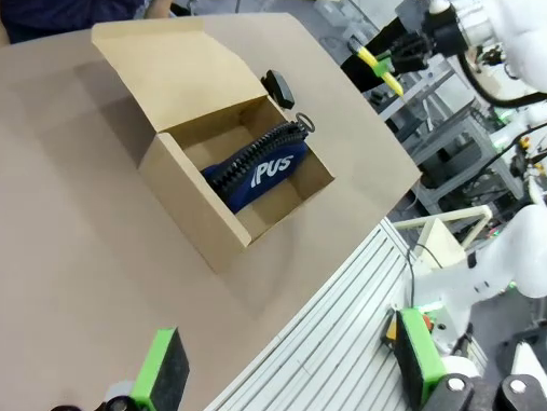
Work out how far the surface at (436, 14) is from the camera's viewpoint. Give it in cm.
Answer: 55.9 cm
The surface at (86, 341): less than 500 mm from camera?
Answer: Yes
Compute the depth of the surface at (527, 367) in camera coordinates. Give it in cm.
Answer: 96.3 cm
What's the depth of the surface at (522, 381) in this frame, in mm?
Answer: 91 mm
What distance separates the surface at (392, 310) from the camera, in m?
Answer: 0.883 m
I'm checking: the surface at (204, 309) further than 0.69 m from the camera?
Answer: No
